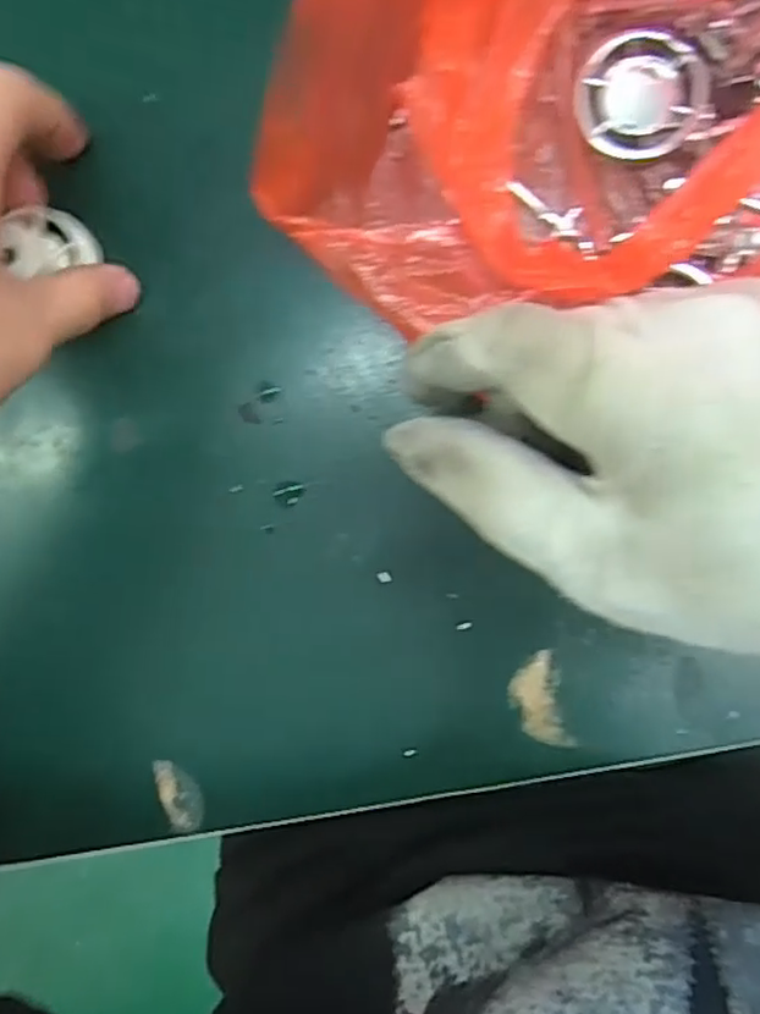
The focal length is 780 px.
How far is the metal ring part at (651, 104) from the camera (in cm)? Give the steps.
Endpoints: (574, 95), (710, 95)
True size ≈ 4.3 cm
Size in pixels = 710 − 574 = 136 px
Depth = focal length × true size / size in pixels = 780 × 4.3 / 136 = 24.7 cm
